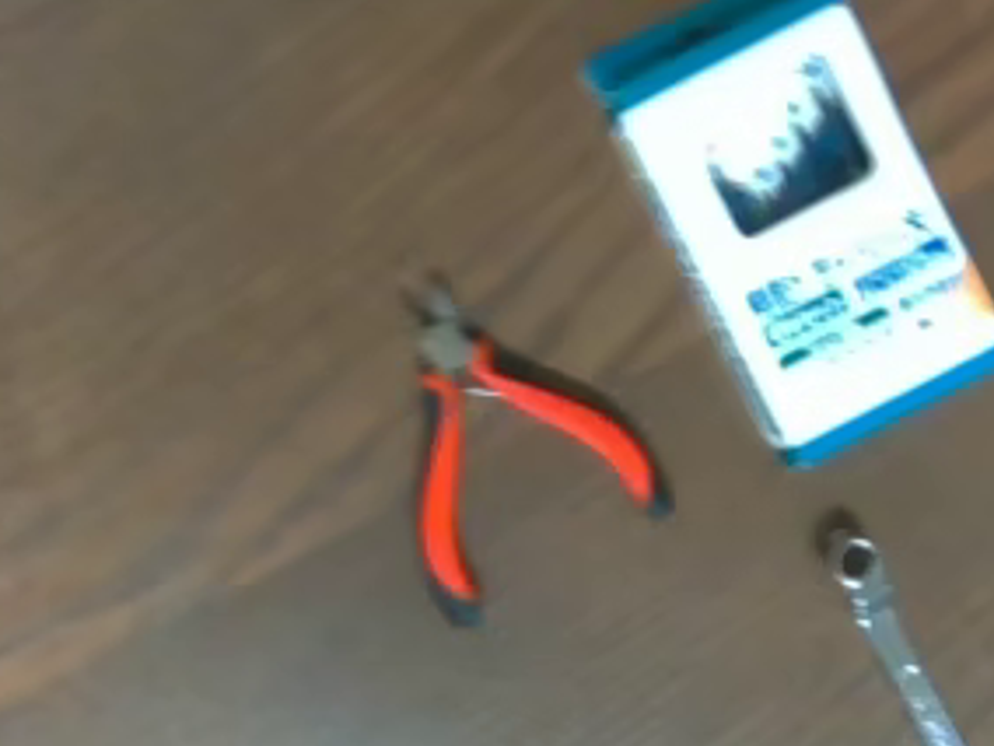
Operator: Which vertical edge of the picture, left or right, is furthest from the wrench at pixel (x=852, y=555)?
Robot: left
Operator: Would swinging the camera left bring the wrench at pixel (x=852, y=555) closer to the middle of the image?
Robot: no
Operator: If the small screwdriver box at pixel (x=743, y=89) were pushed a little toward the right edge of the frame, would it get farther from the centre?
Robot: yes
